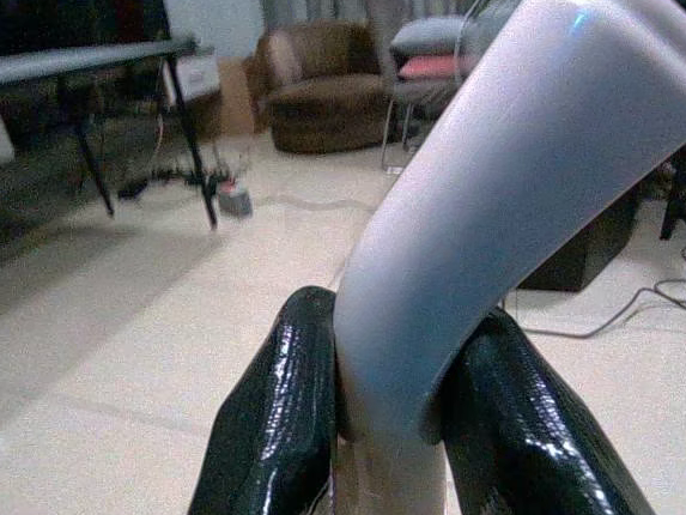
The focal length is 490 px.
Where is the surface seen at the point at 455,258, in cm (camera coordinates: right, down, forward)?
(1.5, 0.0, 6.5)

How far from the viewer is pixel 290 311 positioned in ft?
0.249

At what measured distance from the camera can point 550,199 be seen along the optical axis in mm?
62

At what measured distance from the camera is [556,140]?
60 millimetres

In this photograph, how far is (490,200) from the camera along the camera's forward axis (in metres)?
0.063

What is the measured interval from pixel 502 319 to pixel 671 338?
3.723 ft

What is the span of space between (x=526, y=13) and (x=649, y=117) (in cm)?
2.1

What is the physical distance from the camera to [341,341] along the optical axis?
0.074 metres

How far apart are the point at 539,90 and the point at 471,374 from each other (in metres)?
0.038

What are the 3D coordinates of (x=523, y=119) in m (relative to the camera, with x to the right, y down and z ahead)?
(0.023, -0.017, 0.061)

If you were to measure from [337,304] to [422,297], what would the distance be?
1.5cm

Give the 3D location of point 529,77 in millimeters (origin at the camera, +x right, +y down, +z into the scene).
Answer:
(23, -23, 61)

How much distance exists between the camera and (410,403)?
7.3cm

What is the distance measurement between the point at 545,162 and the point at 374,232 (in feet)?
0.083

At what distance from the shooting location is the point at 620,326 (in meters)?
1.034

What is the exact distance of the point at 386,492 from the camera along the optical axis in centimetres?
8.6

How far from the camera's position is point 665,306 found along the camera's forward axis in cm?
107.6

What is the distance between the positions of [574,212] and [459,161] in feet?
0.054
